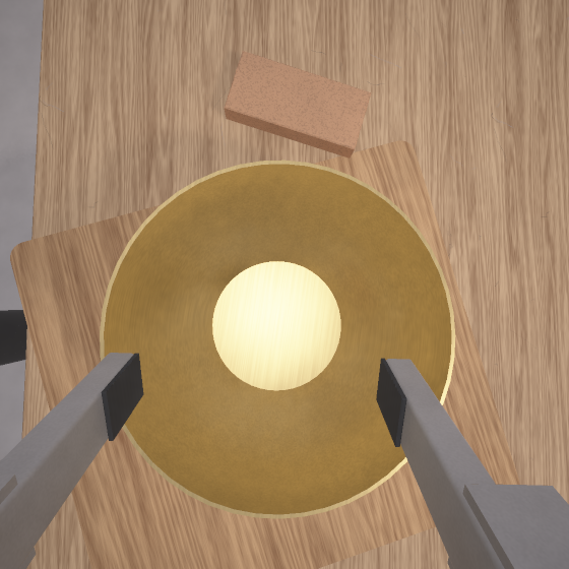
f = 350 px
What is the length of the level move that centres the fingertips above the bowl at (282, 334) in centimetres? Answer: 2
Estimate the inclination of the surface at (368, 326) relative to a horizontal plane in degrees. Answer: 50
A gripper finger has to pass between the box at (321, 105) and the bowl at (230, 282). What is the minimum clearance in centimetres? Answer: 6
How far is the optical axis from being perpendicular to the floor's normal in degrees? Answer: 85
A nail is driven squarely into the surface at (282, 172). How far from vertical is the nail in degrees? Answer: 82
